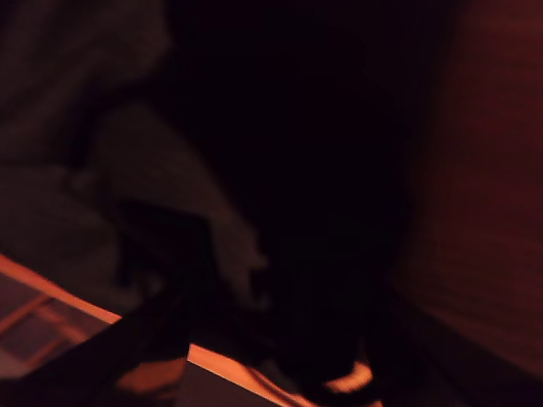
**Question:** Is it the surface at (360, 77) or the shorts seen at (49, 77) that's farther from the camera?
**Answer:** The shorts seen at (49, 77).

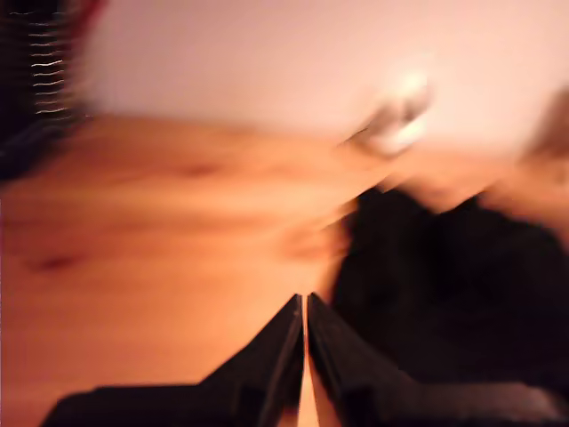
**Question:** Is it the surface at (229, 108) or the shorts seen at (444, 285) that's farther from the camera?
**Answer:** The surface at (229, 108).

